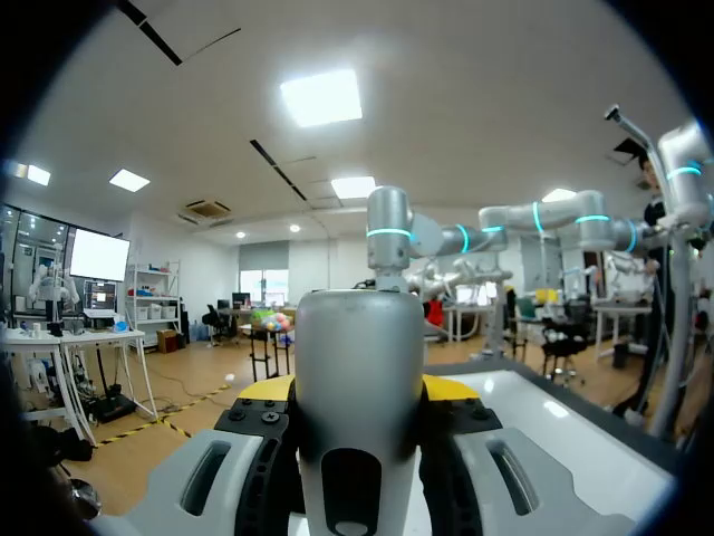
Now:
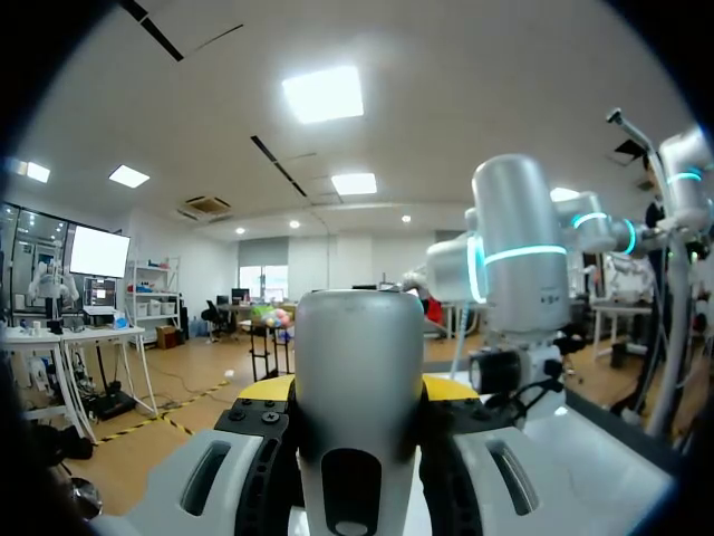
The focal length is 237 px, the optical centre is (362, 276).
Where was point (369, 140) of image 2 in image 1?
[368, 143]
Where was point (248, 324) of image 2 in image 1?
[248, 328]
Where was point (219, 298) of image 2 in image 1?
[219, 302]
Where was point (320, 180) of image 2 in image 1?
[320, 183]
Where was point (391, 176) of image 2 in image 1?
[389, 180]
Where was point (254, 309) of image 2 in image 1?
[255, 313]
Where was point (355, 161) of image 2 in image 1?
[354, 164]
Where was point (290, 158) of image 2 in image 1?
[289, 161]
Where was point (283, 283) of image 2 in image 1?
[284, 287]
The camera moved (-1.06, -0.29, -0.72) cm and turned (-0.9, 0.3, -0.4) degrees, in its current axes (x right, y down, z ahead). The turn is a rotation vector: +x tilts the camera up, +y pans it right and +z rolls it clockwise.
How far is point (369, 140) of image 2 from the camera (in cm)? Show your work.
In image 1: (368, 143)
Lens distortion: too large to triangulate
Estimated depth: about 226.7 cm
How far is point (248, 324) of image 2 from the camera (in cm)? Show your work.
In image 1: (248, 328)
Lens distortion: too large to triangulate
Estimated depth: about 212.0 cm
